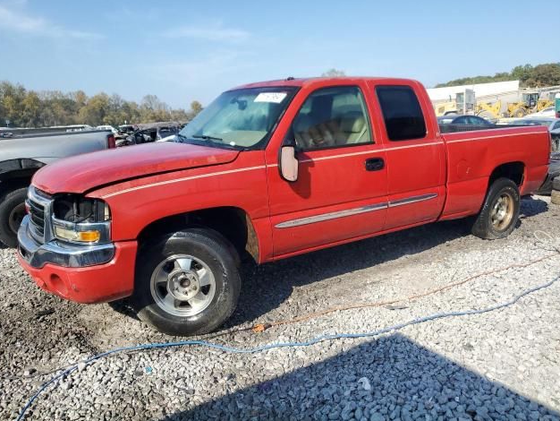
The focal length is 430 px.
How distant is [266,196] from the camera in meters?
3.44

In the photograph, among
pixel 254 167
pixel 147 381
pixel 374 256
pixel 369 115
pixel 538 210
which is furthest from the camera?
pixel 538 210

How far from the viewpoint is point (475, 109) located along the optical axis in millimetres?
35606

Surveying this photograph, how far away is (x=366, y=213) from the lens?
4.03 meters

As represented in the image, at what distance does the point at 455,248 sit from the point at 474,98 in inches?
1257

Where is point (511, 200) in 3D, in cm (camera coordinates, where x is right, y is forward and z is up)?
(295, 550, 13)

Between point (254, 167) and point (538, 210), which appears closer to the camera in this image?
point (254, 167)

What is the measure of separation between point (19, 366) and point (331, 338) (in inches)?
88.3

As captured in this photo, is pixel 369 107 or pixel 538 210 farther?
pixel 538 210

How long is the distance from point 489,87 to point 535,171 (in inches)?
2529

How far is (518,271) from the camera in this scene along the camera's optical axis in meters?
4.40

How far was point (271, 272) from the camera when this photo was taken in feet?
15.1

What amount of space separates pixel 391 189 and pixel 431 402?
81.6 inches

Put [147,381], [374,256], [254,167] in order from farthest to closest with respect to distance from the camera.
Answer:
[374,256]
[254,167]
[147,381]

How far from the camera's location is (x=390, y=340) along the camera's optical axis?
3229mm

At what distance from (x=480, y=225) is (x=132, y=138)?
11.7 meters

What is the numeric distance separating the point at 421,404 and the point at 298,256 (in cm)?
261

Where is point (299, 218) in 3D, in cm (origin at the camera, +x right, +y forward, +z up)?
(16, 364, -6)

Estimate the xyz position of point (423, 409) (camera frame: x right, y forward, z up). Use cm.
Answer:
(83, 250, -115)

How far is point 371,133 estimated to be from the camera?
13.2 ft

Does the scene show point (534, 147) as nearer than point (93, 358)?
No

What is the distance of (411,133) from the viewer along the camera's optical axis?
428 cm

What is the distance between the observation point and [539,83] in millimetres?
77324
